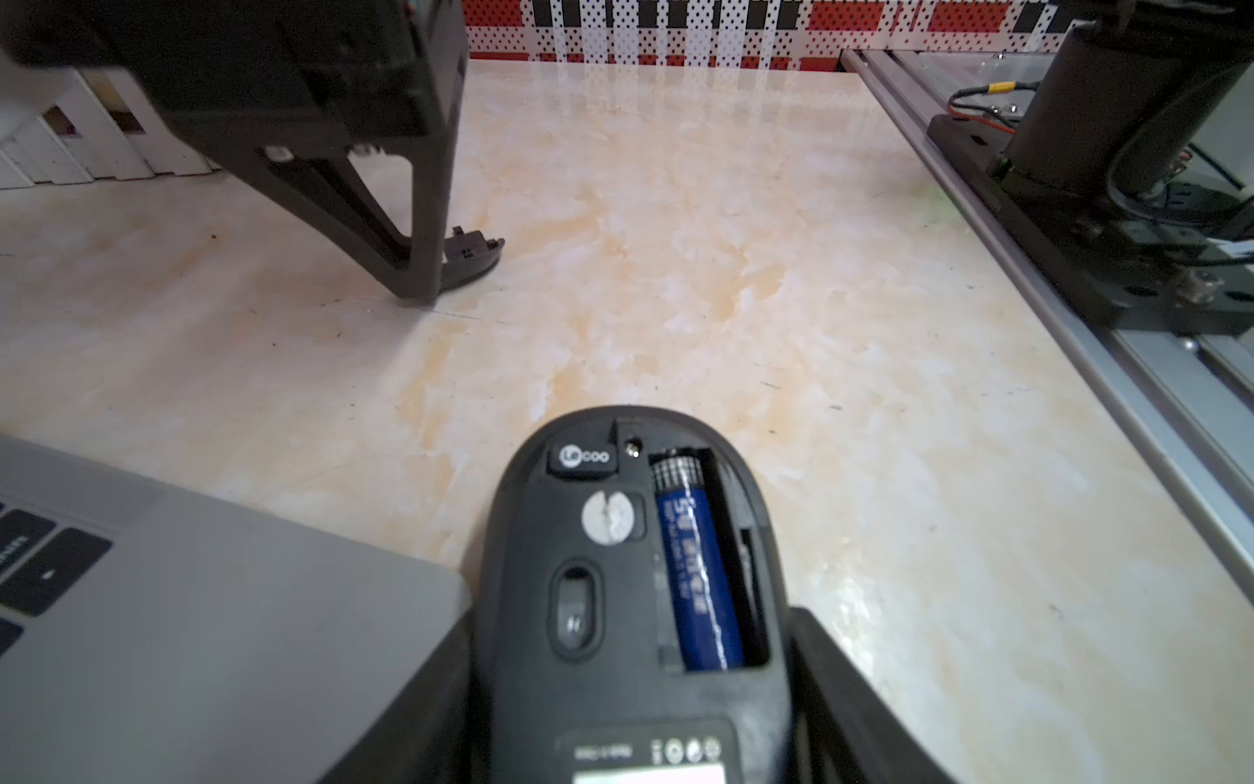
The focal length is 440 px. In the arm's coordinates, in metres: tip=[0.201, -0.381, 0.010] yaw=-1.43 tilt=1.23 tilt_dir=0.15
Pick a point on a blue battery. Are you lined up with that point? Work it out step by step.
Blue battery: pixel (707, 627)
Spot straight below the gripper: (633, 636)
Error right in the image ≈ 0.013 m
Error up in the image ≈ -0.005 m, ignoring height (the point only appears above the landing spot because of the viewpoint)
Image right, in the arm's axes = (cos(yaw), sin(yaw)) = (cos(-1.43), sin(-1.43)) = (0.140, -0.990)
Image up, in the arm's axes = (-sin(yaw), cos(yaw)) = (0.990, 0.140)
Move = error right * image right + error up * image up = 0.013 * (0.140, -0.990) + (-0.005) * (0.990, 0.140) = (-0.003, -0.014) m
Goal = tip + move = (0.201, -0.381) + (-0.003, -0.014) = (0.198, -0.395) m
Length of the move = sqrt((-0.003)^2 + (-0.014)^2) = 0.014 m
Lined up (within 0.02 m)? 0.014 < 0.02, so yes
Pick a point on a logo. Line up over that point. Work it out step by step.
Logo: pixel (572, 455)
Spot straight below the gripper: (633, 636)
Error right in the image ≈ -0.012 m
Error up in the image ≈ 0.024 m
Image right, in the arm's axes = (cos(yaw), sin(yaw)) = (cos(-1.43), sin(-1.43)) = (0.140, -0.990)
Image up, in the arm's axes = (-sin(yaw), cos(yaw)) = (0.990, 0.140)
Move = error right * image right + error up * image up = -0.012 * (0.140, -0.990) + 0.024 * (0.990, 0.140) = (0.022, 0.015) m
Goal = tip + move = (0.201, -0.381) + (0.022, 0.015) = (0.223, -0.366) m
Length of the move = sqrt(0.022^2 + 0.015^2) = 0.027 m
Lined up before the move (within 0.02 m)? 0.027 >= 0.02, so no
